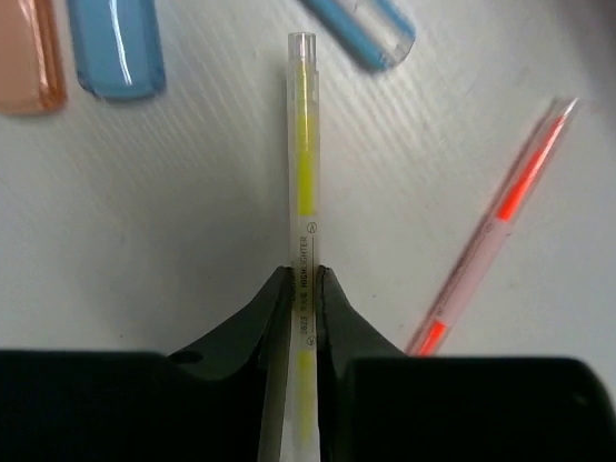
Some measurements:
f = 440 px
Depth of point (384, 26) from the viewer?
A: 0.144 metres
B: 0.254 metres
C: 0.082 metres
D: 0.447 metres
A

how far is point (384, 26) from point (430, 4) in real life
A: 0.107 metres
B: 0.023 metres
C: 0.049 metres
B

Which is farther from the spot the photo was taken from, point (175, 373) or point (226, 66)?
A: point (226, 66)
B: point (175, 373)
A

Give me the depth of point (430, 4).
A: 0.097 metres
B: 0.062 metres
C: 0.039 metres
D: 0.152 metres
D

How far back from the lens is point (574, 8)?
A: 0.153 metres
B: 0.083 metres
A

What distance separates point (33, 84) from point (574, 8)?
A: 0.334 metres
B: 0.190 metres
B

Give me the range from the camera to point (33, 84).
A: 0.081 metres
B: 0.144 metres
B

